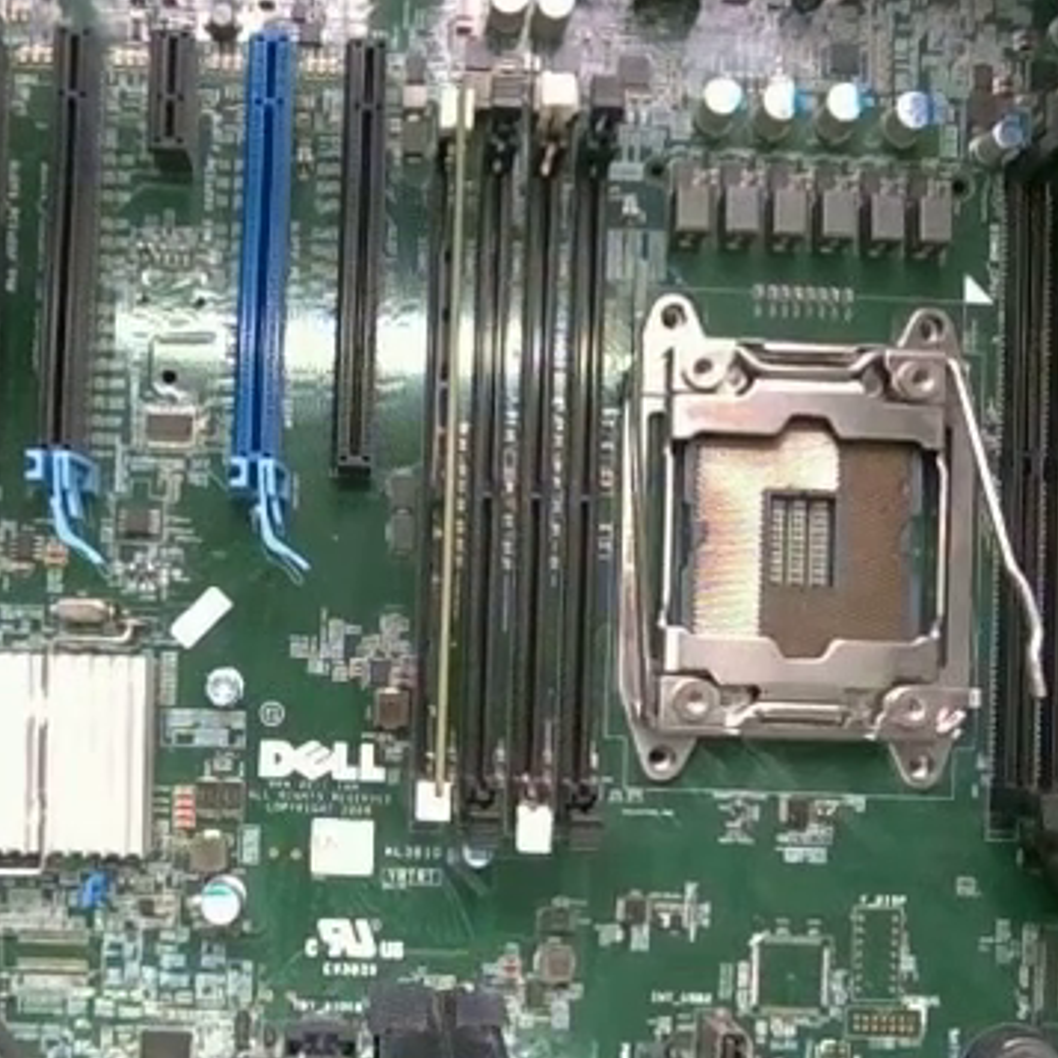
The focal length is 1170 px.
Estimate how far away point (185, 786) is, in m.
0.245
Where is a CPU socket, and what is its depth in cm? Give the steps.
Location: (795, 472)
Opposite edges: (795, 740), (802, 346)
Size in pixels = √((802 − 795)² + (740 − 346)²) = 394 px
True size ≈ 8.4 cm
Depth = focal length × true size / size in pixels = 1170 × 8.4 / 394 = 24.9 cm
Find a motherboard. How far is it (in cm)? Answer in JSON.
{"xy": [546, 555], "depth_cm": 24.7}
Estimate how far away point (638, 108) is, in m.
0.251
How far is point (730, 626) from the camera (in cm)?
24.6
